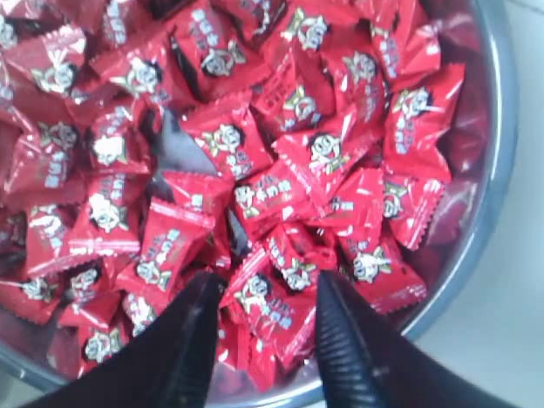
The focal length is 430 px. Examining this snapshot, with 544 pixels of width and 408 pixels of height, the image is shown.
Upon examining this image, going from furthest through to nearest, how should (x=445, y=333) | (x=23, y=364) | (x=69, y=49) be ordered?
(x=445, y=333) > (x=23, y=364) > (x=69, y=49)

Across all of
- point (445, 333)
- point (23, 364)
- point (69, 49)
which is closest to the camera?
point (69, 49)

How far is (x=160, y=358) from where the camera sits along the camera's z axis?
0.075 metres

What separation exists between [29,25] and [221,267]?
119 millimetres

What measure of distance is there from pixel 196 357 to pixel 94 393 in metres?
0.028

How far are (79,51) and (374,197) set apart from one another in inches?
4.82

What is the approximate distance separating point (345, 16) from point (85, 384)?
13.5 centimetres

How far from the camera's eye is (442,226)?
0.540ft

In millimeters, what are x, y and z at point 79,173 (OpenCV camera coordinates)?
(-77, -12, 172)

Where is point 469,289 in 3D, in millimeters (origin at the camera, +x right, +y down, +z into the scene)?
(90, 38, 199)

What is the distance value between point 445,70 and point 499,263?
0.095 metres

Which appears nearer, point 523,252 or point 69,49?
point 69,49

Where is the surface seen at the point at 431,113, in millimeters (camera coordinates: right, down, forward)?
(57, -32, 153)

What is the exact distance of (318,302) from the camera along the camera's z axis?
0.112 meters

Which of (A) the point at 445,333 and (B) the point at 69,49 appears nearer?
(B) the point at 69,49

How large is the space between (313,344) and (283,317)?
0.066 ft

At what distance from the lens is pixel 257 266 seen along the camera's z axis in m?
0.178

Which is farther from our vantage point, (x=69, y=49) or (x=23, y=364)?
(x=23, y=364)

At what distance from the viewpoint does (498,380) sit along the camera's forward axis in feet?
0.700

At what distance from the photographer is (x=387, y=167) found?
178 millimetres

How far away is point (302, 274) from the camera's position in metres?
0.173

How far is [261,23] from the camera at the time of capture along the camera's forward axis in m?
0.157

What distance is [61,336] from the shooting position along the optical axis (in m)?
0.192
